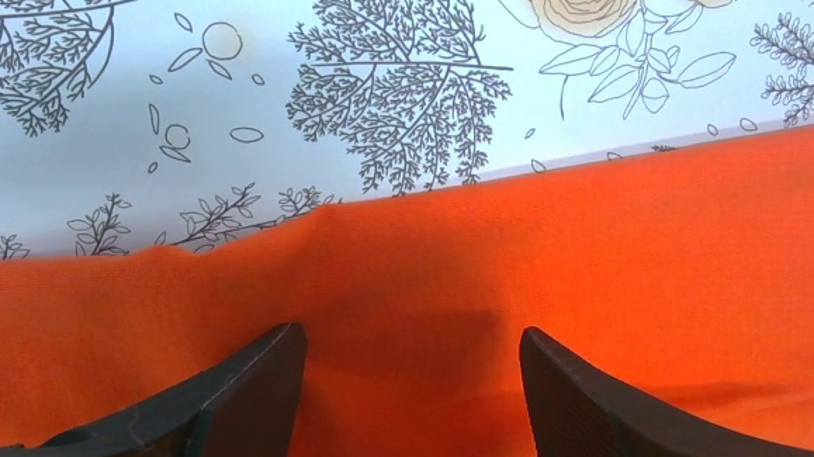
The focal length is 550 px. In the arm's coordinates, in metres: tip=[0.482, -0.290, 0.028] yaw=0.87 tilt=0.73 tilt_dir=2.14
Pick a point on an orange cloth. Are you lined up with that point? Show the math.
Orange cloth: at (706, 273)
Going straight down, the gripper lands at: (405, 337)
Offset right in the picture: about 0.098 m
Offset up in the picture: about 0.014 m
Picture right, in the arm's axes = (cos(yaw), sin(yaw)) = (cos(0.87), sin(0.87)) = (0.645, 0.764)
Picture up, in the arm's axes = (-sin(yaw), cos(yaw)) = (-0.764, 0.645)
Move = offset right * picture right + offset up * picture up = 0.098 * (0.645, 0.764) + 0.014 * (-0.764, 0.645) = (0.053, 0.084) m
New position = tip + move = (0.482, -0.290) + (0.053, 0.084) = (0.535, -0.206) m
Distance to move = sqrt(0.053^2 + 0.084^2) = 0.099 m
Lined up (within 0.02 m)? 0.099 >= 0.02, so no
